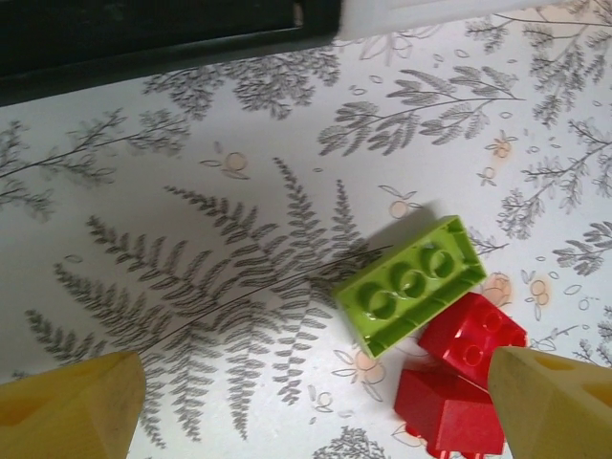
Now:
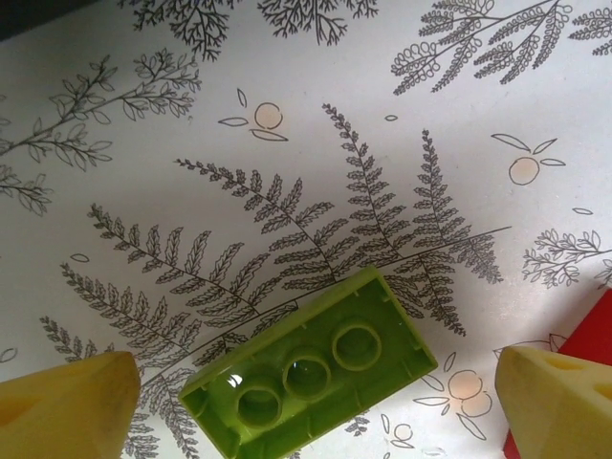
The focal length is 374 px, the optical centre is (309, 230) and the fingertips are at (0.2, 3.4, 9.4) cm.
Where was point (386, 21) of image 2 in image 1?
[316, 110]
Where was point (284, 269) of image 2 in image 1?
[241, 271]
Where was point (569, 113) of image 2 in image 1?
[422, 176]
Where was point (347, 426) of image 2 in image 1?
[283, 396]
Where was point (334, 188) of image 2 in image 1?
[279, 214]
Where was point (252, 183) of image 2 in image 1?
[221, 207]
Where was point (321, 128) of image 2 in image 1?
[272, 173]
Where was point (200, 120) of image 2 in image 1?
[186, 159]
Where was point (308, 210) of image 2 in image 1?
[260, 229]
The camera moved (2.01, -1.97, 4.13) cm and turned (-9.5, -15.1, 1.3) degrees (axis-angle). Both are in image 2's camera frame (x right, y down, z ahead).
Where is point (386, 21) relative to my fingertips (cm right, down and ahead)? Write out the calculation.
Same point in image 1: (316, 110)
Lens distortion: small
With the camera's turn undone = (316, 110) rotated by (9.5, 15.1, -1.3) degrees = (418, 29)
Disparity in x = 418 - 386 = 32 px
Pixels from centre = 418 - 309 = 109 px
Depth = (focal length * move right - pixels from centre * move ahead) / disparity = (374 * 2.01 - 109 * 4.13) / 32 = (751.74 - 450.17) / 32 = 301.57 / 32 = 9.4 cm
Right of the camera = (x - centre x) * depth / focal length = (386 - 309) * 9.4 / 374 = 1.9 cm
Down from the camera = (y - centre y) * depth / focal length = (21 - 230) * 9.4 / 374 = -5.3 cm
From the fingertips = (right, down, depth) - fingertips = (1.9, -5.3, 9.4) - (0.2, 3.4, 9.4) = (1.7, -8.7, 0.0) cm
Between the fingers? no
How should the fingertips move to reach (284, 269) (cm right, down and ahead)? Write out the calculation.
Same point in image 1: (241, 271)
Lens distortion: small
With the camera's turn undone = (241, 271) rotated by (9.5, 15.1, -1.3) degrees = (341, 209)
Disparity in y = 209 - 269 = -60 px
Pixels from centre = 209 - 230 = -21 px
Depth = (focal length * move down - pixels from centre * move ahead) / disparity = (374 * (-1.97) - (-21) * 4.13) / (-60) = (-736.78 - (-86.73)) / (-60) = -650.05 / (-60) = 10.8 cm
Right of the camera = (x - centre x) * depth / focal length = (284 - 309) * 10.8 / 374 = -0.7 cm
Down from the camera = (y - centre y) * depth / focal length = (269 - 230) * 10.8 / 374 = 1.1 cm
From the fingertips = (right, down, depth) - fingertips = (-0.7, 1.1, 10.8) - (0.2, 3.4, 9.4) = (-0.9, -2.3, 1.4) cm
Between the fingers? no
